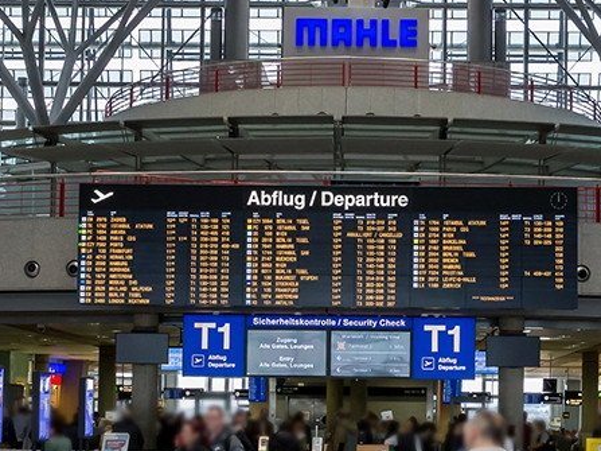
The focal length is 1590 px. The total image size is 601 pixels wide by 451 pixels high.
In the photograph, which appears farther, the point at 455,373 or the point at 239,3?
the point at 239,3

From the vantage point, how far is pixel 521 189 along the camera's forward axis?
75.0 feet

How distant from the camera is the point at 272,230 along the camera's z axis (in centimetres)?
2296

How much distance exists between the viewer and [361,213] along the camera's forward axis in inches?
907

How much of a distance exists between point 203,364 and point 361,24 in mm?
13413

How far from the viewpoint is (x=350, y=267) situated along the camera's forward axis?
22895 mm

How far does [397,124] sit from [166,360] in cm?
800

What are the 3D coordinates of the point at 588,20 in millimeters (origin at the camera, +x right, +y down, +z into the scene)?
(7452, -5295, 41037)

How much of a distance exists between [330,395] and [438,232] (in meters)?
10.8

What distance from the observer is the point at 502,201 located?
22.8 meters

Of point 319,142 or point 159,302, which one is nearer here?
point 159,302

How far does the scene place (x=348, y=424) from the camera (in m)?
24.2

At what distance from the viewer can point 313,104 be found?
32.7 m

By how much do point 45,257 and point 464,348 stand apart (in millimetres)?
6646

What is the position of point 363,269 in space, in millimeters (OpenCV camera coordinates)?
(911, 640, 22921)

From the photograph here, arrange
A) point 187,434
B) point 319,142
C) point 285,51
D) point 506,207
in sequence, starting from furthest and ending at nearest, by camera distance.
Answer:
point 285,51 → point 319,142 → point 506,207 → point 187,434

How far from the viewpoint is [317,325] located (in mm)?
23876

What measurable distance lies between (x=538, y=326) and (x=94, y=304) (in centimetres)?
710

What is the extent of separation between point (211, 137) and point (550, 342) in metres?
8.37

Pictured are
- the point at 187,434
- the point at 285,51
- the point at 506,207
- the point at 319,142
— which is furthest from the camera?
the point at 285,51

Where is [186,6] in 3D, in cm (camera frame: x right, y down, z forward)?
(-453, -870, 6327)

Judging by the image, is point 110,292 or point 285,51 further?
point 285,51

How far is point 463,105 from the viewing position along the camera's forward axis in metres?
33.0
